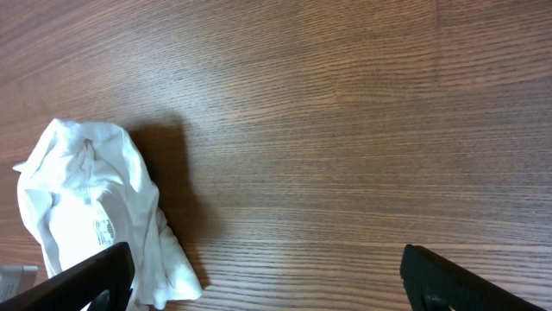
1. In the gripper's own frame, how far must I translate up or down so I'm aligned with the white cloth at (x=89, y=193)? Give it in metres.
Down 0.066 m
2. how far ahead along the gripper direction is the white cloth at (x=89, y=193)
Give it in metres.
0.142 m
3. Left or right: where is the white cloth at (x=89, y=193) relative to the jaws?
Left
